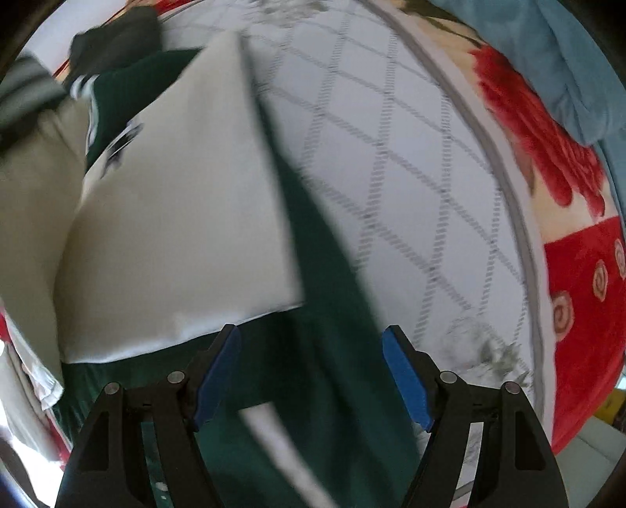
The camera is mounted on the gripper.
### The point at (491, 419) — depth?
The depth is 5.4 cm.

